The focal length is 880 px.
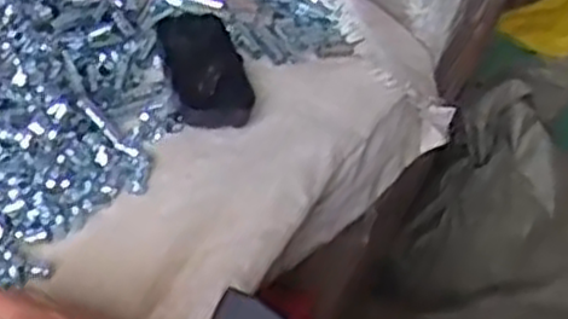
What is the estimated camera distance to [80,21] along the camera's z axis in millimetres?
602

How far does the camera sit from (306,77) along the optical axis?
0.644 metres

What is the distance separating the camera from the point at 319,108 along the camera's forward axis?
0.615 m

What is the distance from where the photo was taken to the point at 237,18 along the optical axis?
672mm

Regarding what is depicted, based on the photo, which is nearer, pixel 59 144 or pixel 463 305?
pixel 59 144

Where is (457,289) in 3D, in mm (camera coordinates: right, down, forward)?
(230, 175, 1225)

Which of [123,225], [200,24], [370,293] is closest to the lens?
[123,225]

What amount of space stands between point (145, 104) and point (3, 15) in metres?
0.111

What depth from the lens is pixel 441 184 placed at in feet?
4.262

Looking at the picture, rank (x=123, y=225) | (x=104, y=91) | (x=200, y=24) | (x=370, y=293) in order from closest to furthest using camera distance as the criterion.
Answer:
(x=123, y=225) < (x=104, y=91) < (x=200, y=24) < (x=370, y=293)

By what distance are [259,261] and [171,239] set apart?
53 millimetres

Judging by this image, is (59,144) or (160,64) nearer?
(59,144)

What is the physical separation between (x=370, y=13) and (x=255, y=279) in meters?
0.266

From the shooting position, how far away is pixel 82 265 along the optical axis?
490mm

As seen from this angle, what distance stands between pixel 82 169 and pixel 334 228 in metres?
0.197

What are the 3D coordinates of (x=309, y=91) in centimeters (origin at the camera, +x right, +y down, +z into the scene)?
(1.7, -4.8, 62.9)

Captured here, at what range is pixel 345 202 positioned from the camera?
636 millimetres

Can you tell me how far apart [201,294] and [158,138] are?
5.36 inches

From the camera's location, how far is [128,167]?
0.547 metres

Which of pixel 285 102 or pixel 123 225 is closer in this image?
pixel 123 225

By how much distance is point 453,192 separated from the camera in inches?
47.99

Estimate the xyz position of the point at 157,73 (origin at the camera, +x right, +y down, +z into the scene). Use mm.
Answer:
(-88, -60, 614)

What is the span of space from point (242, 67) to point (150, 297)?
8.33 inches
